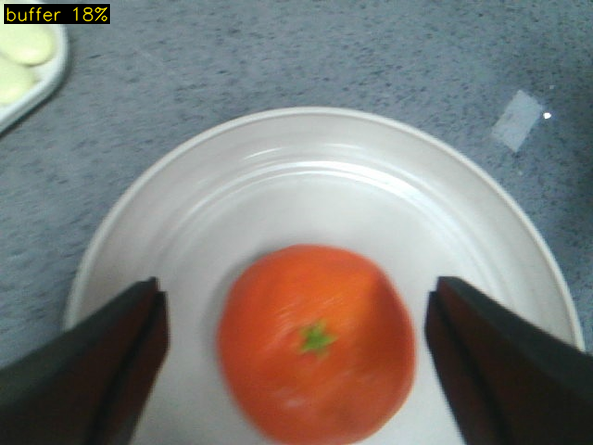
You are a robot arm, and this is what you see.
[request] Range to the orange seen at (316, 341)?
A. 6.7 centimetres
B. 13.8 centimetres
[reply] B
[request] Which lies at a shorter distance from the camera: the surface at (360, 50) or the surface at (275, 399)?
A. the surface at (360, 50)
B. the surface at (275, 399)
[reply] B
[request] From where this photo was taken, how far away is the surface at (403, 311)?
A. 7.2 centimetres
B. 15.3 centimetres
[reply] B
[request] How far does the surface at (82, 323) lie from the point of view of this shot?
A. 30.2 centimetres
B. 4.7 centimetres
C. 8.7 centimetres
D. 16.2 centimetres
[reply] C
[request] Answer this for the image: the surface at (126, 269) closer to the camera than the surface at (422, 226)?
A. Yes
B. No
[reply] A
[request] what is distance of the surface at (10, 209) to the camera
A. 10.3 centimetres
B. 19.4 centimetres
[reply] B
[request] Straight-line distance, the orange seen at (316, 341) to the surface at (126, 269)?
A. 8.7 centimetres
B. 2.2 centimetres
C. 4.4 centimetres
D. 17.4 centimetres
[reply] A
